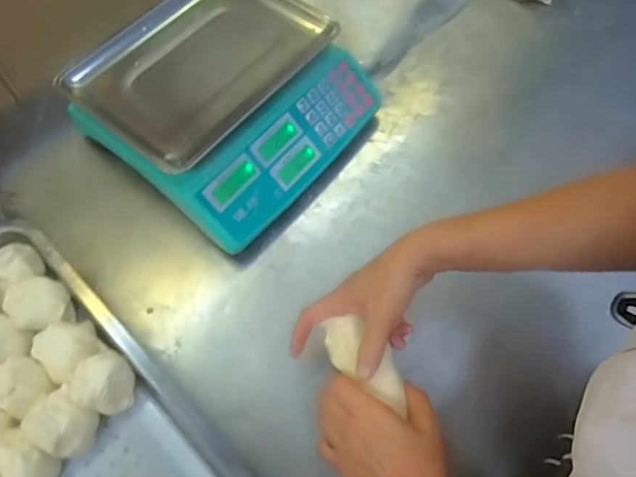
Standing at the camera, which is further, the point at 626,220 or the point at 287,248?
the point at 287,248

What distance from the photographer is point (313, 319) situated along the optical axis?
1.598 ft

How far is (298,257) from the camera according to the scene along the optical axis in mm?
590

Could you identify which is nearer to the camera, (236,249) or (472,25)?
(236,249)

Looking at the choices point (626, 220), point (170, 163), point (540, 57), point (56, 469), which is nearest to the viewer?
point (626, 220)

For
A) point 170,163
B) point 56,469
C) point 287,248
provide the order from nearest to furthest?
point 56,469 < point 170,163 < point 287,248

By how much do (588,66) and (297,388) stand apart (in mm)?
571

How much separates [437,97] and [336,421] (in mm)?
447

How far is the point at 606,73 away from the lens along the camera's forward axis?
2.271ft

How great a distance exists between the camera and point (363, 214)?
62.2 centimetres

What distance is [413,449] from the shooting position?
402mm

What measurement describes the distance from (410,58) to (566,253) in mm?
403

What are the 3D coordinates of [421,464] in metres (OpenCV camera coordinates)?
(0.077, 0.169, 0.396)

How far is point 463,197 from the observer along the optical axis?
62.0 cm

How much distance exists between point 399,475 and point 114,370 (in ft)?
0.835

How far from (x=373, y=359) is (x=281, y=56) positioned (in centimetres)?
36.8

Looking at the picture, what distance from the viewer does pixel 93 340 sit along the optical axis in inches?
19.19

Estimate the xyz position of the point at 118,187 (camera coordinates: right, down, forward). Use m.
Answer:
(-0.250, -0.064, 0.658)

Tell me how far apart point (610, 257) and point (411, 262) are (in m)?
0.147

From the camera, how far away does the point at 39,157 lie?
0.683m

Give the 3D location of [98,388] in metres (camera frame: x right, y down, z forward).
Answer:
(-0.187, 0.127, 0.450)

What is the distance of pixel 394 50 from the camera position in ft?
2.306

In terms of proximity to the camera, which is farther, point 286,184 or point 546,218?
point 286,184
